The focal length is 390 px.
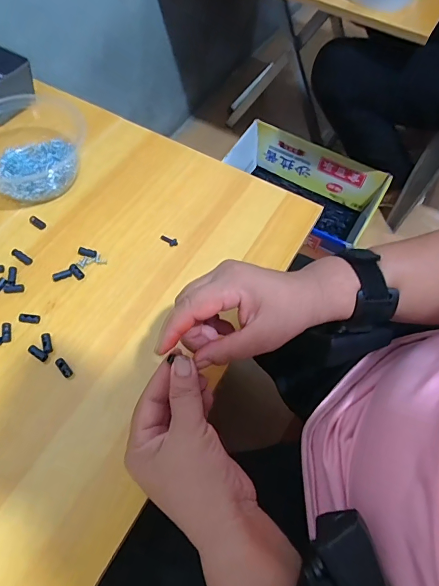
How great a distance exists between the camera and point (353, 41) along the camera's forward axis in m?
0.734

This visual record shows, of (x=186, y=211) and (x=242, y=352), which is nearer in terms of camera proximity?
(x=242, y=352)

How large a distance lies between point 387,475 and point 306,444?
9.4 cm

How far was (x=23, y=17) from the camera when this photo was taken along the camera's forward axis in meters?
0.676

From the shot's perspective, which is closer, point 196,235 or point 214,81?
point 196,235

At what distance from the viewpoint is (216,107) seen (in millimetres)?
1698

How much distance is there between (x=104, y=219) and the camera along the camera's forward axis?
1.440 feet

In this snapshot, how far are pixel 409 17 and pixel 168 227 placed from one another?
584 mm

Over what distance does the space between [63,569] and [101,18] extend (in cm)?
92.6

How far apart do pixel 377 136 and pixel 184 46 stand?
912 mm

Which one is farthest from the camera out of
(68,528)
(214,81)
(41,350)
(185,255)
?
(214,81)

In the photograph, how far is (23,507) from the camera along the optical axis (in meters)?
0.313

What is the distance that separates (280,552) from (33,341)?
27.4 cm

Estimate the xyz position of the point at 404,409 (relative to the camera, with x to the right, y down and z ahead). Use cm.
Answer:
(13.3, 8.4, 28.1)

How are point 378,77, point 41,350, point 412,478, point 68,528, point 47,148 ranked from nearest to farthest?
point 412,478, point 68,528, point 41,350, point 47,148, point 378,77

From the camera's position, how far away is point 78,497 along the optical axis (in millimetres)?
318

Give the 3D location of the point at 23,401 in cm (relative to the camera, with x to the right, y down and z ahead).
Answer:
(-17.5, 9.7, 35.0)

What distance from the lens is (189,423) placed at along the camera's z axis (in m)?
0.261

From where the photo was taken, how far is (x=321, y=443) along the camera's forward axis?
339 millimetres

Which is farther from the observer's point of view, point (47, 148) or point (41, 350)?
point (47, 148)

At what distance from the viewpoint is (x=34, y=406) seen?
1.142 feet

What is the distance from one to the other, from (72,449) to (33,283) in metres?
0.171

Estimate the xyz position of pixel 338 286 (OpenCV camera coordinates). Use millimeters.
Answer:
(93, -5, 305)
